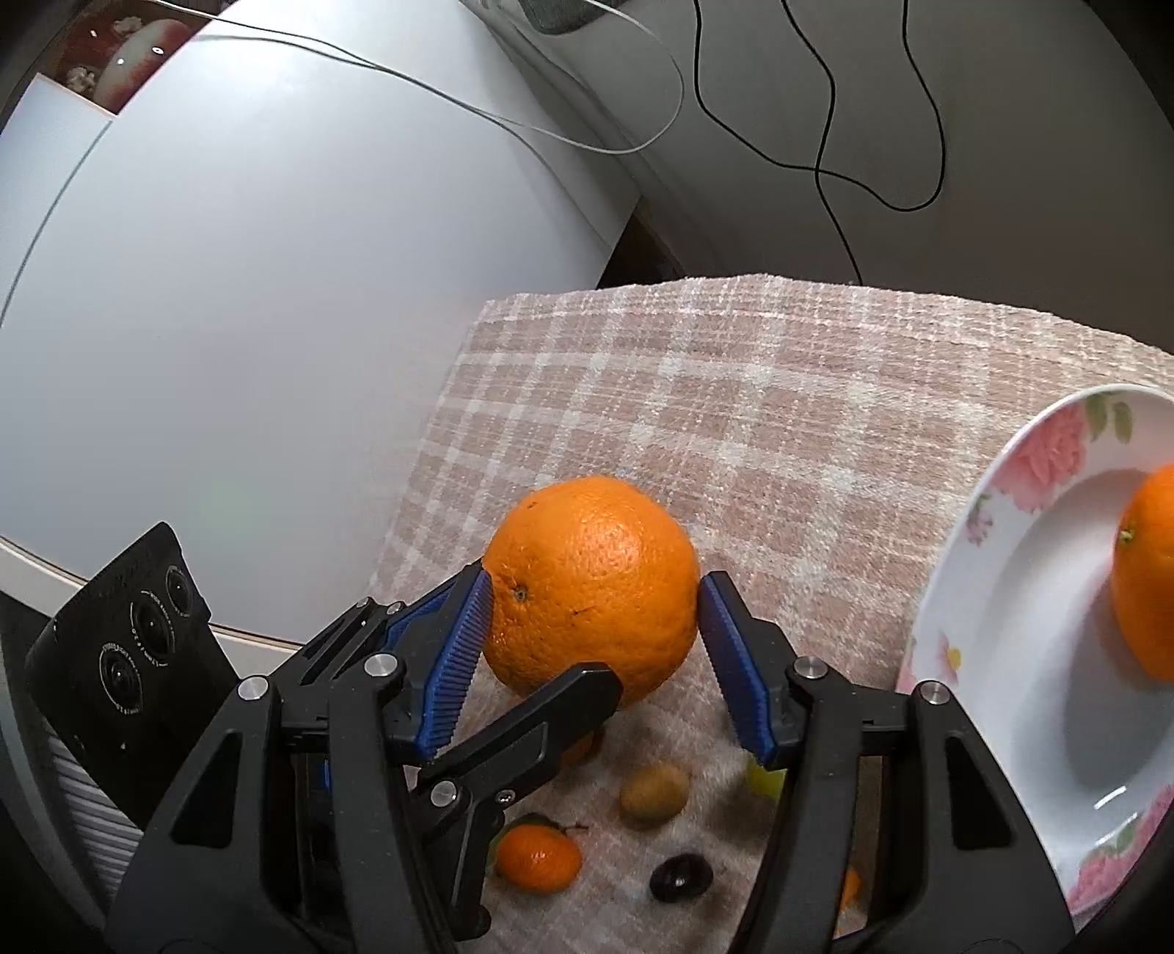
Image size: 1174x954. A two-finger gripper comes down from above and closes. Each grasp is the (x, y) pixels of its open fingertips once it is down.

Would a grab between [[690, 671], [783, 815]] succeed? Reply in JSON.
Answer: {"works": false, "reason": "misses"}

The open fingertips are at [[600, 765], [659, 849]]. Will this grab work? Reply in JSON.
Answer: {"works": false, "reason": "slips"}

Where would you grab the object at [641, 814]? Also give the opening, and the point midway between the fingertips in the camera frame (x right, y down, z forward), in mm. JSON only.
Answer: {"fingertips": [[635, 743], [694, 834]], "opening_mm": 47, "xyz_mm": [30, 129, 143]}

